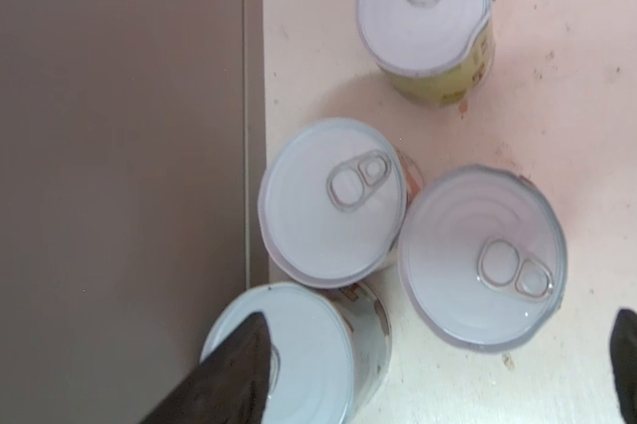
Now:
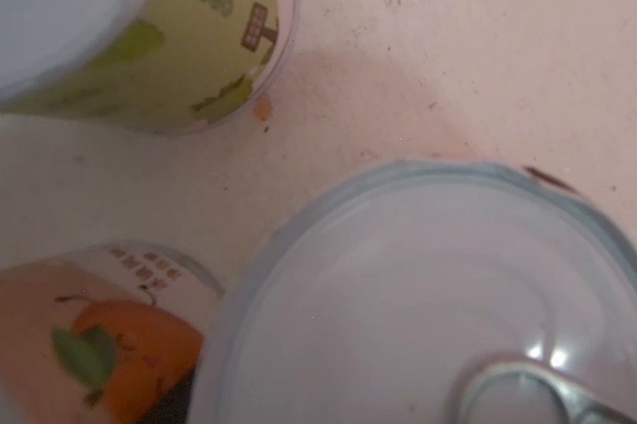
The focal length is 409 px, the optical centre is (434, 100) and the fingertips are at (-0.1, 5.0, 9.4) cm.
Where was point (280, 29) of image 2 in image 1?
[484, 74]
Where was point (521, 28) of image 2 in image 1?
[600, 108]
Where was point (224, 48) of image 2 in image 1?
[467, 78]
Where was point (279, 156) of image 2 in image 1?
[464, 131]
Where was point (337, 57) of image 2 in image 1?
[503, 95]
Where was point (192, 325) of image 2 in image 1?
[415, 186]
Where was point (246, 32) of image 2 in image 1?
[475, 73]
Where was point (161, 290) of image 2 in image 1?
[406, 168]
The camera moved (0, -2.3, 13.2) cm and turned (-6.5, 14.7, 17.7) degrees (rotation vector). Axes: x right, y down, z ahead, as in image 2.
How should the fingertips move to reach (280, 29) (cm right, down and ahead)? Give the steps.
In image 1: (484, 74)
Lens distortion: small
Without the rotation = (484, 74) rotated by (6.5, -14.7, -17.7) degrees = (362, 29)
Parallax in x = 362 - 280 = 82 px
Pixels from centre = 362 - 434 = -72 px
Depth = (focal length * move right - pixels from centre * move ahead) / parallax = (409 * 0 - (-72) * 13.2) / 82 = (0 - (-950.4)) / 82 = 950.4 / 82 = 11.6 cm
Right of the camera = (x - centre x) * depth / focal length = (280 - 434) * 11.6 / 409 = -4.4 cm
Down from the camera = (y - centre y) * depth / focal length = (29 - 100) * 11.6 / 409 = -2.0 cm
From the fingertips = (right, down, depth) - fingertips = (-4.4, -2.0, 11.6) - (-0.1, 5.0, 9.4) = (-4.3, -7.0, 2.2) cm
Between the fingers? no
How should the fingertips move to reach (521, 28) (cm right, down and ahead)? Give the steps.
In image 1: (600, 108)
Lens distortion: small
Without the rotation = (600, 108) rotated by (6.5, -14.7, -17.7) degrees = (478, 30)
Parallax in x = 478 - 521 = -43 px
Pixels from centre = 478 - 434 = 44 px
Depth = (focal length * move right - pixels from centre * move ahead) / parallax = (409 * 0 - 44 * 13.2) / (-43) = (0 - 580.8) / (-43) = -580.8 / (-43) = 13.5 cm
Right of the camera = (x - centre x) * depth / focal length = (521 - 434) * 13.5 / 409 = 2.9 cm
Down from the camera = (y - centre y) * depth / focal length = (28 - 100) * 13.5 / 409 = -2.4 cm
From the fingertips = (right, down, depth) - fingertips = (2.9, -2.4, 13.5) - (-0.1, 5.0, 9.4) = (3.0, -7.4, 4.1) cm
Between the fingers? no
